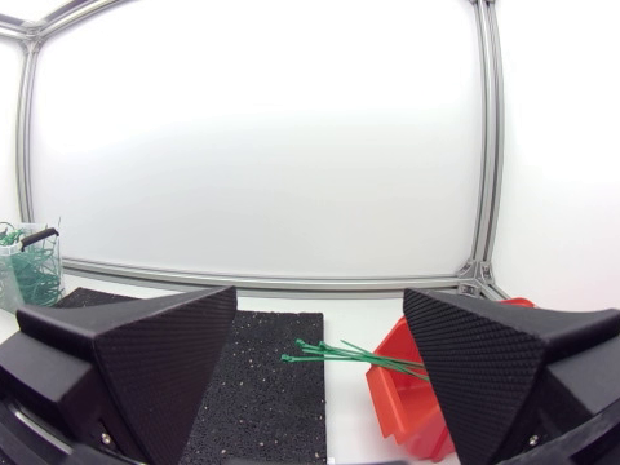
### What's the depth of the red box @ (407, 393) in this frame, in cm? Roughly is fine.
34

### Does pixel (237, 221) appear deeper in the image than pixel (317, 79)? Reply YES or NO.
YES

### Compare pixel (446, 404) with pixel (131, 38): which one is closer to the camera?
pixel (446, 404)

### how far away is pixel (461, 187) from the camera in this shot
Measure in cm. Roughly is fine.
60

### How do pixel (278, 66) and pixel (283, 392) compare, which is closer to the camera?
pixel (283, 392)

